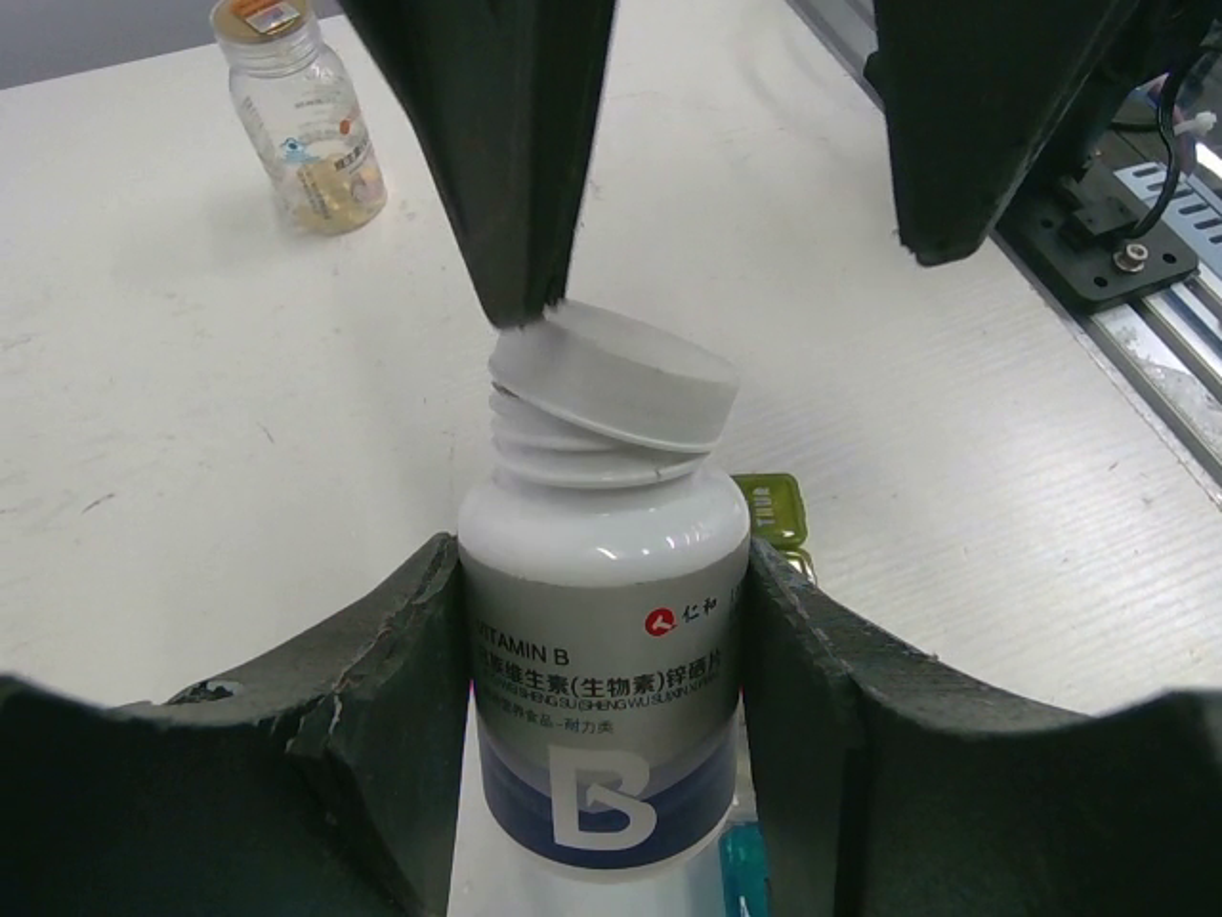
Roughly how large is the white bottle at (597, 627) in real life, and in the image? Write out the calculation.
Physical span ≈ 9.4 cm
Endpoints: (583, 876), (616, 315)
Apparent span = √((616 − 583)² + (876 − 315)²) = 562 px
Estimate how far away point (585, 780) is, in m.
0.120
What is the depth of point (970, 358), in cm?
32.8
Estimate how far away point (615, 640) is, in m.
0.111
